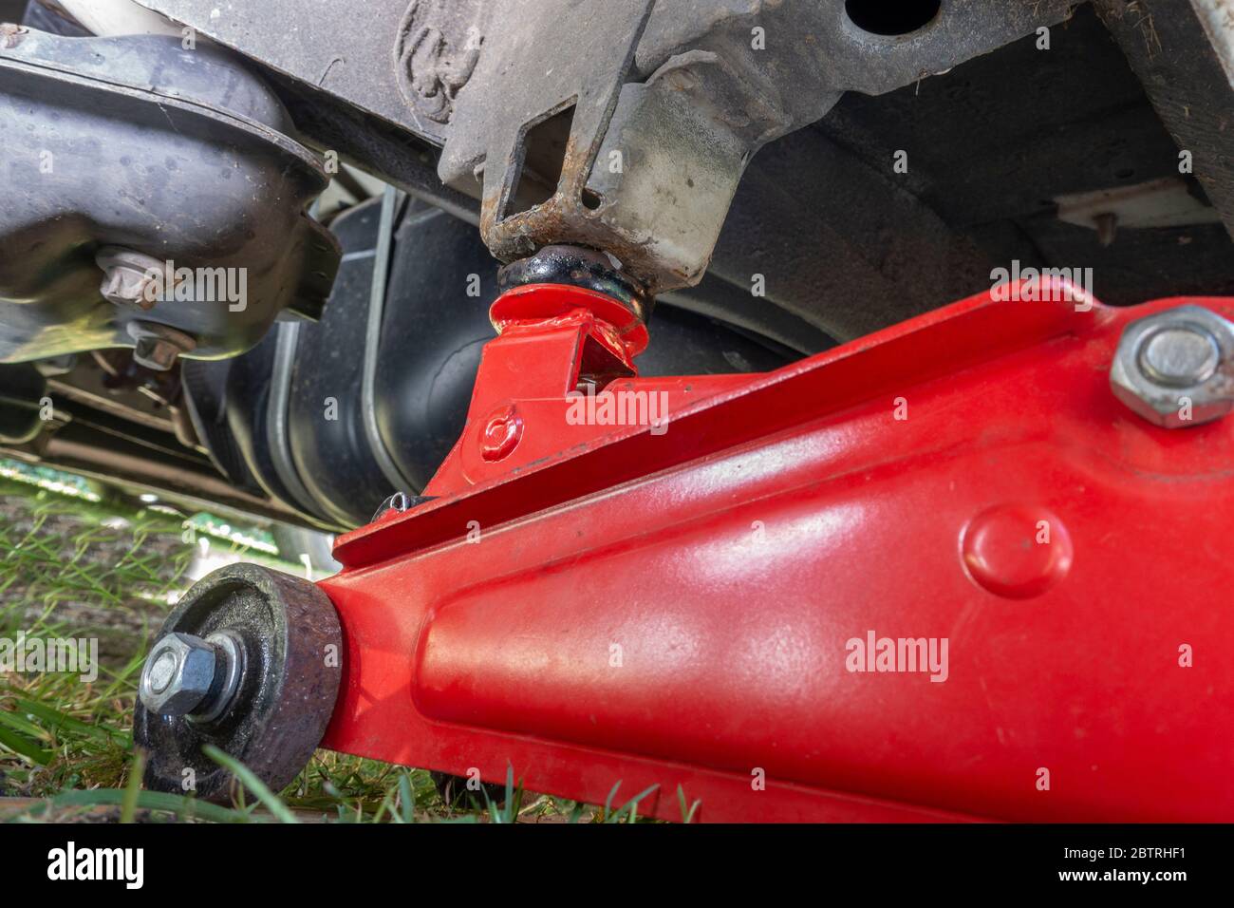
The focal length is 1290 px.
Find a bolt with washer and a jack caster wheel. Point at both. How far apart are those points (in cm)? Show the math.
Bolt with washer: pixel (193, 674), depth ≈ 35.2 cm
Jack caster wheel: pixel (239, 681), depth ≈ 35.9 cm
Offset across the image ≈ 1.1 cm
Depth offset = 35.9 - 35.2 = 0.7 cm
Total distance = √(offset across the image² + depth offset²) = √(1.1² + 0.7²) = 1.3 cm
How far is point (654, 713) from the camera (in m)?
0.318
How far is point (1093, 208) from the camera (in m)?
0.490
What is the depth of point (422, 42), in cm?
44.5
